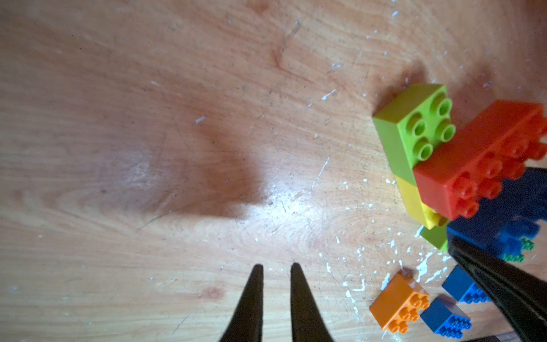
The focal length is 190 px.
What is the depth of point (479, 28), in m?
0.117
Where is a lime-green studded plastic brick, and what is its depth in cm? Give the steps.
Location: (413, 124)
Opposite edges: (386, 104), (438, 145)
Size in pixels = √((438 − 386)² + (145 − 104)²) = 66 px
Real size ≈ 3.8 cm
Depth = focal length × real size / size in pixels = 190 × 3.8 / 66 = 10.9 cm
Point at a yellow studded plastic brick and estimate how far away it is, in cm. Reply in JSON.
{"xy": [418, 210], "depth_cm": 14.2}
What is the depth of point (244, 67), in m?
0.087
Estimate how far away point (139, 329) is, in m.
0.124
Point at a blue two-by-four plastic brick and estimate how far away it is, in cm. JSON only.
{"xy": [443, 316], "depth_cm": 22.6}
